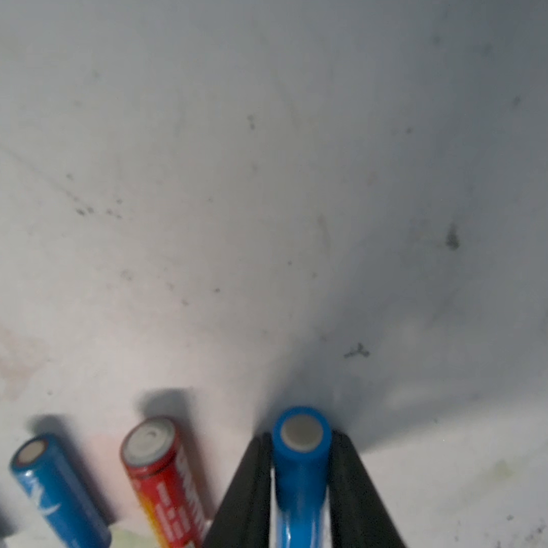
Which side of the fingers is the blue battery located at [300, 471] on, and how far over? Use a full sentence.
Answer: Centering the tool tip on the blue battery located at [300, 471] calls for a sideways translation of 0.1 inches to the right.
